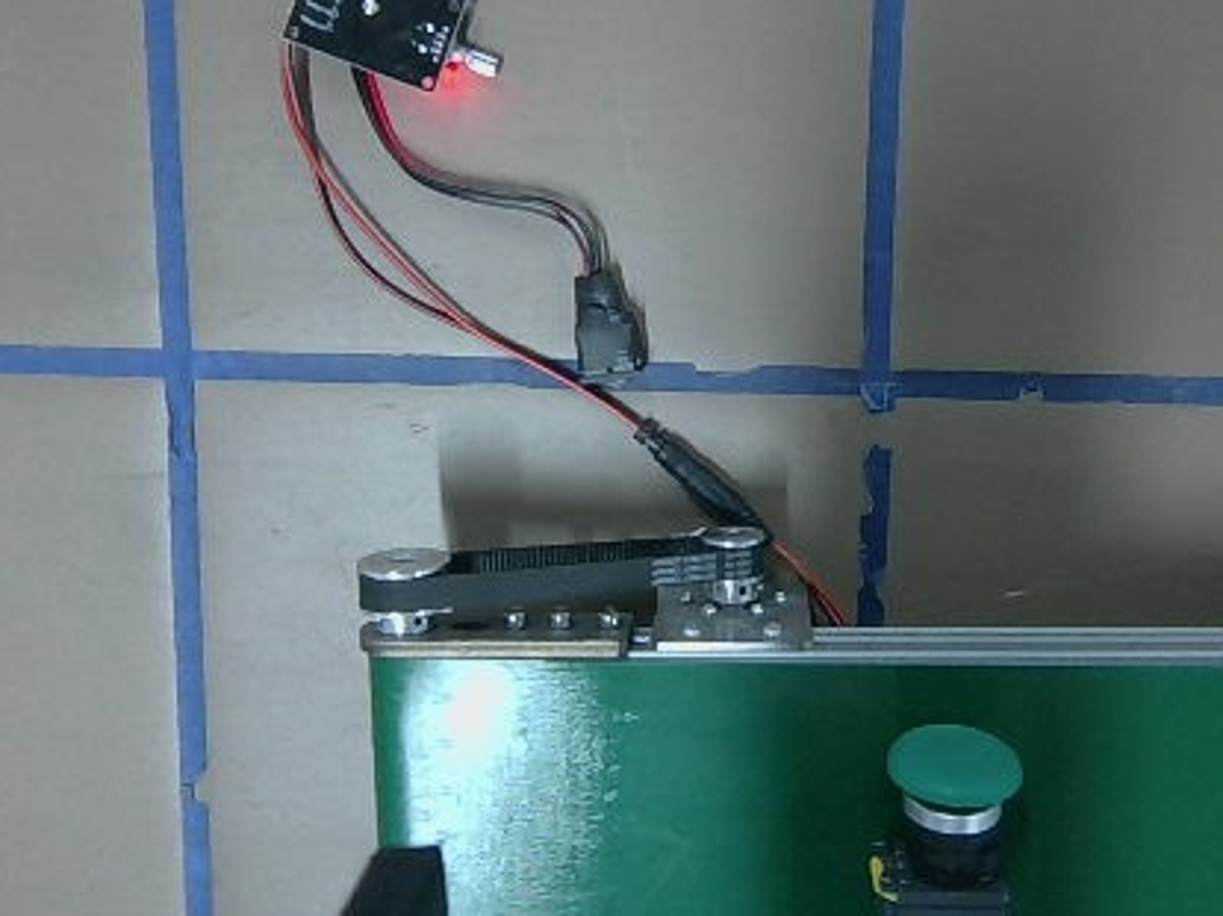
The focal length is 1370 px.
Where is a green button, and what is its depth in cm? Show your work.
Pixel: (947, 764)
Edge pixels: (888, 767), (1021, 767)
Span in pixels = 1021 − 888 = 133 px
Actual span ≈ 3.9 cm
Depth = focal length × actual span ÷ span in pixels = 1370 × 3.9 ÷ 133 = 40.2 cm
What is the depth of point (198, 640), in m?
0.49
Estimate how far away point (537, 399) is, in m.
0.47
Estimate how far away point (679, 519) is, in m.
0.48
